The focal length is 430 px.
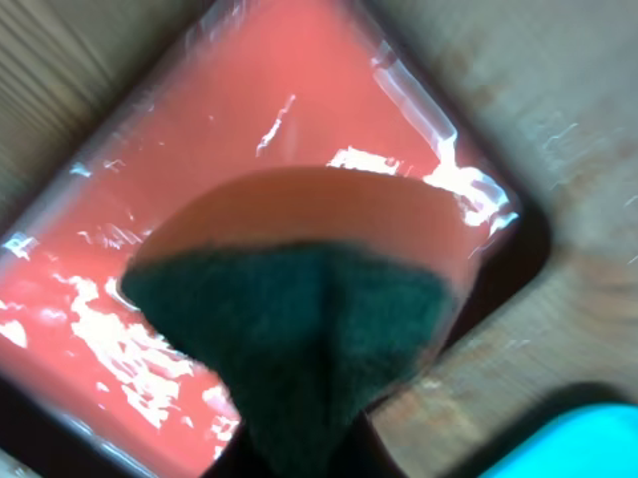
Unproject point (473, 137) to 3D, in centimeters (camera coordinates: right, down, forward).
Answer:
(7.5, -5.0, 21.3)

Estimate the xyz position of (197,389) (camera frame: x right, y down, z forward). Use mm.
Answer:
(-69, 85, 239)

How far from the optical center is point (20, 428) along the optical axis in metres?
0.21

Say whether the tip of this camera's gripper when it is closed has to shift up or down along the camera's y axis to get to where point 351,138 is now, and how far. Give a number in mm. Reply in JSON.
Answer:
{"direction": "up", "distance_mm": 82}

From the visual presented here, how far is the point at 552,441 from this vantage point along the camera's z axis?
268 millimetres

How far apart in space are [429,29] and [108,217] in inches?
7.00

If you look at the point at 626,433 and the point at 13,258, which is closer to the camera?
the point at 13,258

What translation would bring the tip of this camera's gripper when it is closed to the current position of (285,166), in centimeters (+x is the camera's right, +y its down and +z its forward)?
(-1.2, -6.9, 11.3)

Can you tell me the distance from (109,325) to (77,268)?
3.5 centimetres

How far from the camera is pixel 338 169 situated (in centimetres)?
21.0

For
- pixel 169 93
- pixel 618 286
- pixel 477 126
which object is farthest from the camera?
pixel 618 286

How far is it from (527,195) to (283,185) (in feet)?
0.41

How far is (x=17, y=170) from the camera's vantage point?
20.7 centimetres

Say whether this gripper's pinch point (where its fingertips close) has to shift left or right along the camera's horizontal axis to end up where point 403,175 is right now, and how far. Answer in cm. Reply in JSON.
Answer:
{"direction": "right", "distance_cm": 4.5}

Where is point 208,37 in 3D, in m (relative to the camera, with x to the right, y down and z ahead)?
(-0.049, -0.089, 0.189)

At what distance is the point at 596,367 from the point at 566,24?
19.2 centimetres

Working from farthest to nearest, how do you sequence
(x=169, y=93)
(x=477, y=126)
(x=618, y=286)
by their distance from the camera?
(x=618, y=286) → (x=477, y=126) → (x=169, y=93)

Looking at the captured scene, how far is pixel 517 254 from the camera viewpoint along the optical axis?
215 mm

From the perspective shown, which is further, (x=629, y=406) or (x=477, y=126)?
(x=629, y=406)

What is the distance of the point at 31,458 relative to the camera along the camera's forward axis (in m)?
0.21

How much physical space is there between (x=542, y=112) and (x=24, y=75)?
0.25m

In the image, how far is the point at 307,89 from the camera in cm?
19.8

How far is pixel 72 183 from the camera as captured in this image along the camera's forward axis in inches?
7.96

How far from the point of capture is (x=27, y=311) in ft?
0.72

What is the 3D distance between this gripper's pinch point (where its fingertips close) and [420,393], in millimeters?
183

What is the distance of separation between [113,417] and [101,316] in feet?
0.21

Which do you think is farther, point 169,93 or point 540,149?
point 540,149
